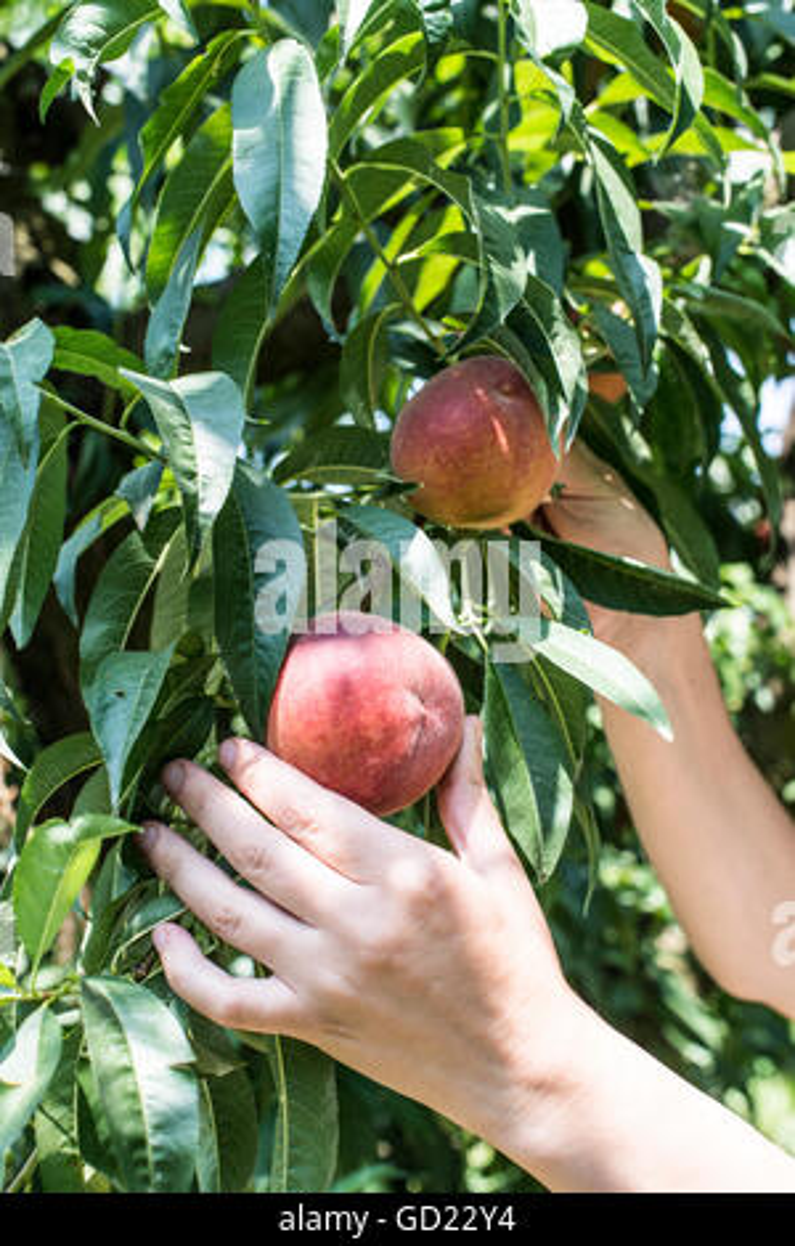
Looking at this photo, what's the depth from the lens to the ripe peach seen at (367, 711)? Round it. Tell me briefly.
It's about 30 inches away.

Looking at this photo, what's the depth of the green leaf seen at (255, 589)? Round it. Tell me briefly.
It's about 29 inches away.

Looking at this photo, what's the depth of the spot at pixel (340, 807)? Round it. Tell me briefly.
It's about 29 inches away.

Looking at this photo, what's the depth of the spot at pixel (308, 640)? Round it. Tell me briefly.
It's about 30 inches away.

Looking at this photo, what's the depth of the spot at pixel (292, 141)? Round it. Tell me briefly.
It's about 29 inches away.

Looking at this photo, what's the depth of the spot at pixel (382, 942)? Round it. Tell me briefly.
It's about 28 inches away.

